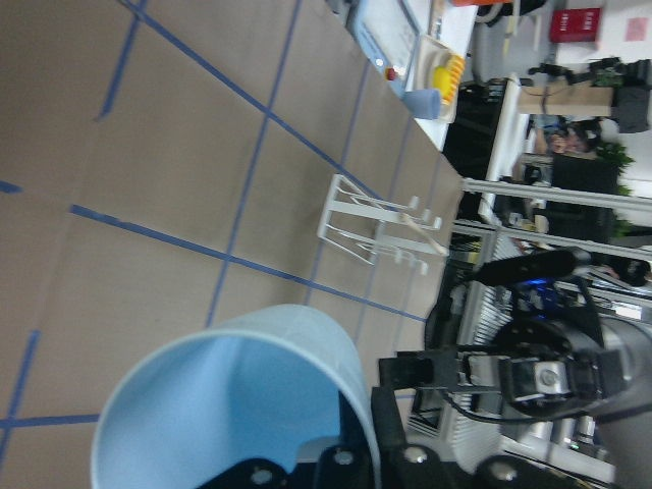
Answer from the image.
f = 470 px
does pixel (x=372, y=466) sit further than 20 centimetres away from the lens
no
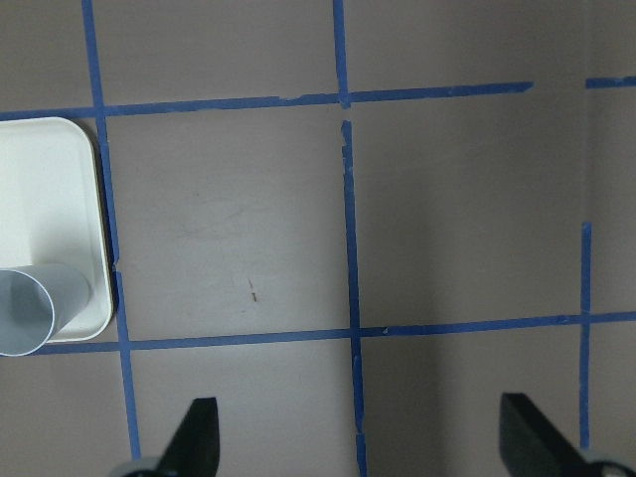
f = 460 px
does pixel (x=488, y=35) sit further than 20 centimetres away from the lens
yes
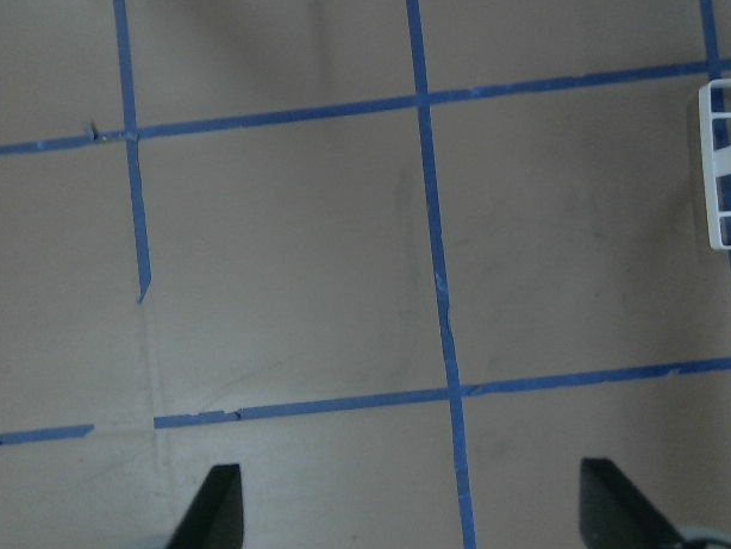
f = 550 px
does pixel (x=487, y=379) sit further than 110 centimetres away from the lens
no
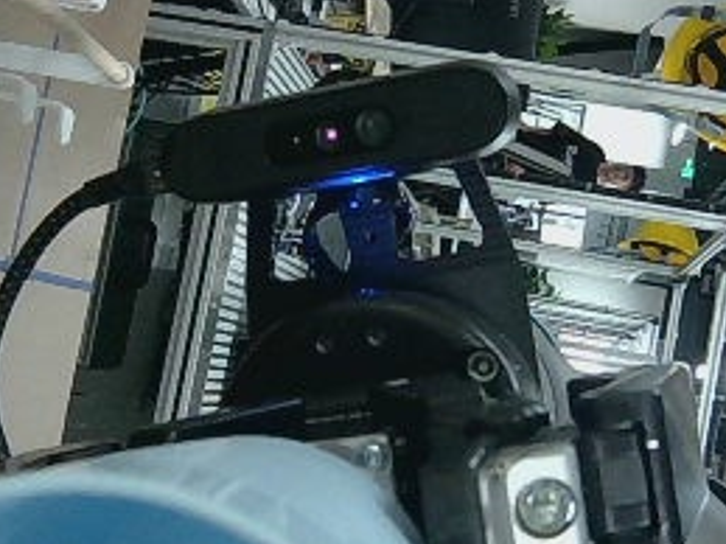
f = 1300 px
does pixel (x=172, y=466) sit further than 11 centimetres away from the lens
yes
